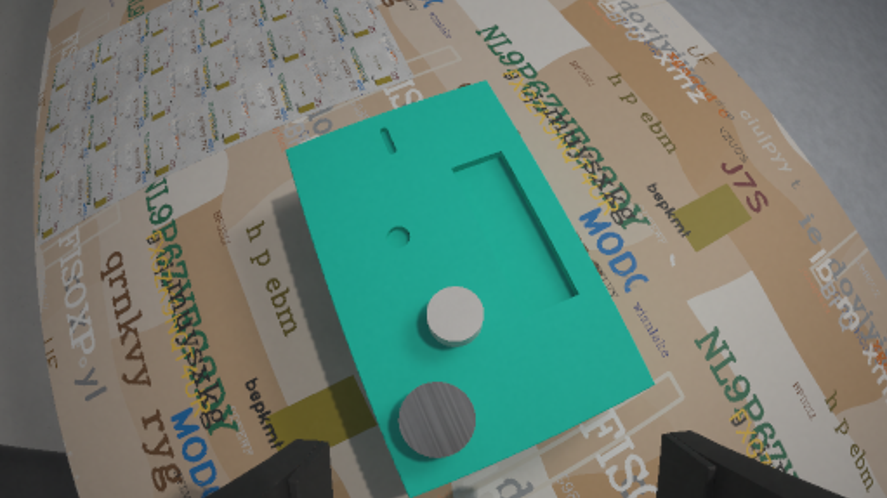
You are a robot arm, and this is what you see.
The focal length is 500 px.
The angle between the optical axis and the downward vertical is 24 deg.
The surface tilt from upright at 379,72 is 90 deg.
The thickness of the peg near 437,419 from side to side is 3 cm.
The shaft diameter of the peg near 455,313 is 2 cm.
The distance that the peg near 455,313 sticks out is 1 cm.
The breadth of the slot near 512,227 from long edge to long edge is 3 cm.
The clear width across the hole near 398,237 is 1 cm.
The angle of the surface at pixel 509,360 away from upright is 90 deg.
